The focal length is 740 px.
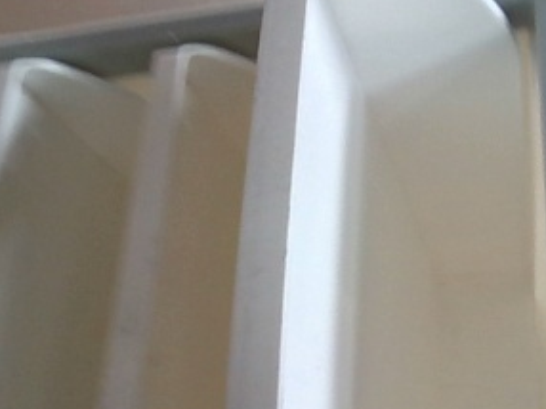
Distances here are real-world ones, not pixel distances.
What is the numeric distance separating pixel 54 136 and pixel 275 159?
170 millimetres

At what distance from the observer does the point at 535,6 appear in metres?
0.237

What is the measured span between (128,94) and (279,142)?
0.494 feet

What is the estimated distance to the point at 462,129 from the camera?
0.266 meters

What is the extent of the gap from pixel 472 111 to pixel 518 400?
0.376 feet

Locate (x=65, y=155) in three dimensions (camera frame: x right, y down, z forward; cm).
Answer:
(-8.7, -2.0, 31.7)

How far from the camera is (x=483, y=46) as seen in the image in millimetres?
244

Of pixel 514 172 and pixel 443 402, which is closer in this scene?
pixel 514 172

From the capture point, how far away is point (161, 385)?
0.766 ft

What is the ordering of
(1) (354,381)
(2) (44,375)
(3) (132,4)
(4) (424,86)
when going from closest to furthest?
(1) (354,381) < (4) (424,86) < (2) (44,375) < (3) (132,4)

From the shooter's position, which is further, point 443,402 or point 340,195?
point 443,402

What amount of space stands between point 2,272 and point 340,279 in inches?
4.99

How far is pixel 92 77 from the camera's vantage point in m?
0.299

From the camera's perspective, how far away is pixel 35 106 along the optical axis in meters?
0.301

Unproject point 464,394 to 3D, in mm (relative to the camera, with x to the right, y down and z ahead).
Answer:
(78, 77, 294)

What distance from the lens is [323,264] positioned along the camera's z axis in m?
0.225

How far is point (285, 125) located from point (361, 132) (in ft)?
0.306

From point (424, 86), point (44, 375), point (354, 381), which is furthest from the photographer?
point (44, 375)

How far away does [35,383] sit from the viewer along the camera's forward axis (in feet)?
0.924

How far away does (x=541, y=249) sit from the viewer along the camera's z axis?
0.676 feet

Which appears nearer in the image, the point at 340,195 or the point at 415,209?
the point at 340,195

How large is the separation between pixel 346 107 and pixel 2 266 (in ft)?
0.453

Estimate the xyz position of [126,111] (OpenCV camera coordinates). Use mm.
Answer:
(-60, -38, 310)
